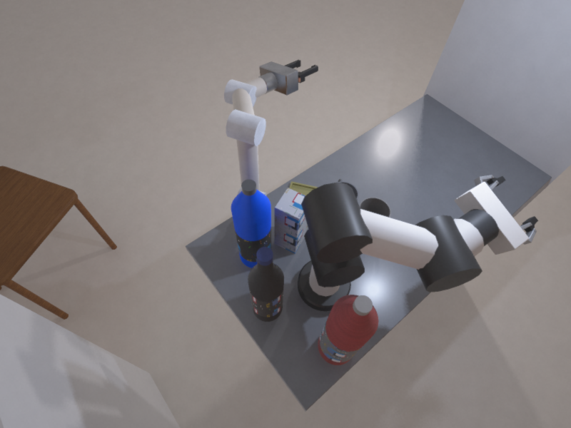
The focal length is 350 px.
Q: How far does the camera sit from the surface at 337,265?
A: 12.3 centimeters B: 69.6 centimeters C: 39.1 centimeters D: 22.0 centimeters
A: B
Q: How far does the camera sit from the box seen at 290,221?
A: 44.9 centimeters B: 23.7 centimeters C: 161.0 centimeters D: 85.1 centimeters
A: D
Q: How far does the camera sit from the bottle seen at 251,222?
A: 75.3 centimeters B: 40.9 centimeters C: 22.2 centimeters
A: A
Q: How far does the camera sit from the surface at 307,208?
A: 604.6 centimeters B: 286.5 centimeters C: 64.3 centimeters D: 135.7 centimeters
A: C
Q: How far does the camera sit from the surface at 110,404?
A: 39.8 centimeters B: 18.2 centimeters C: 86.8 centimeters
A: C
Q: How far does the camera sit from the surface at 198,384?
A: 212.2 centimeters B: 149.0 centimeters
A: B
Q: I'd like the distance from the camera to the surface at 326,409.
A: 45.1 centimeters B: 145.3 centimeters C: 80.9 centimeters D: 25.1 centimeters
A: B
